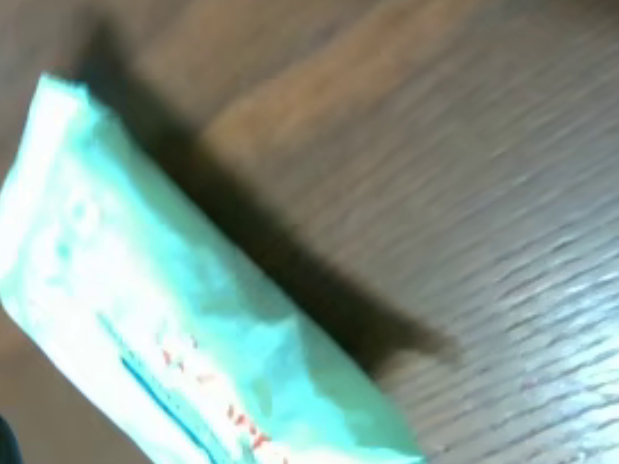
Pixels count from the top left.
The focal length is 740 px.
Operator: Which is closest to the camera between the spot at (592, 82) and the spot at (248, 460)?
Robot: The spot at (592, 82).
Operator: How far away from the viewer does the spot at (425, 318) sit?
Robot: 180 mm.
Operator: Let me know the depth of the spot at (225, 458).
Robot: 182 mm.
